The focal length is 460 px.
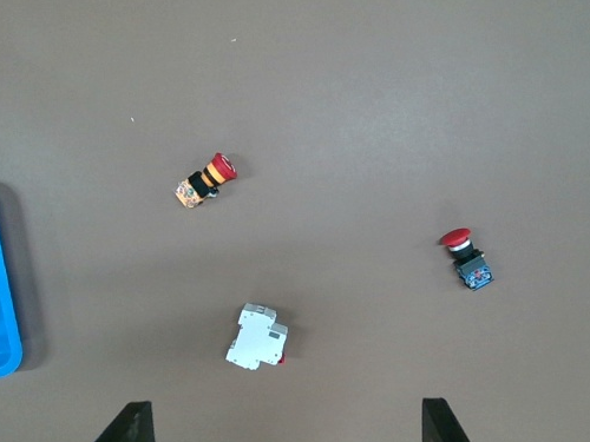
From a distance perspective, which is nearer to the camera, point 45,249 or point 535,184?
point 535,184

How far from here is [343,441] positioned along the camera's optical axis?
639 mm

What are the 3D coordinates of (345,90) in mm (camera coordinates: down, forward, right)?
(-169, 596, 65)

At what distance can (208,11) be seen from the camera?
1.953ft

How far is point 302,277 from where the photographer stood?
2.035 ft

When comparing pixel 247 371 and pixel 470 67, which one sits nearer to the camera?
pixel 470 67

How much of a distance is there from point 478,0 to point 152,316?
598 millimetres

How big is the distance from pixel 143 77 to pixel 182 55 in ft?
0.189

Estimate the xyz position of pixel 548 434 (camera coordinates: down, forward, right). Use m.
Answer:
(0.309, 0.624, 0.365)

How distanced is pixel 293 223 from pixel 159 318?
0.228 metres

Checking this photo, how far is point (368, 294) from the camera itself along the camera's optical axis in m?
0.618

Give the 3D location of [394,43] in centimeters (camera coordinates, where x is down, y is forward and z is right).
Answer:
(-22.8, 58.7, 12.8)

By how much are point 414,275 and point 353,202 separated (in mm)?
131

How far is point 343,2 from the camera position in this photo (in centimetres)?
58.6

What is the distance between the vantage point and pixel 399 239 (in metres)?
0.609

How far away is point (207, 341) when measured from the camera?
635 mm

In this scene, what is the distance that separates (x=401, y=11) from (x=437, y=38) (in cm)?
5.7

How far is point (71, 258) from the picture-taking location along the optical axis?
0.633 meters

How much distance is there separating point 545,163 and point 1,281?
0.730m

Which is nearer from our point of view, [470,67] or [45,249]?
[470,67]

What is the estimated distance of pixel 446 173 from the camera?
59.8cm
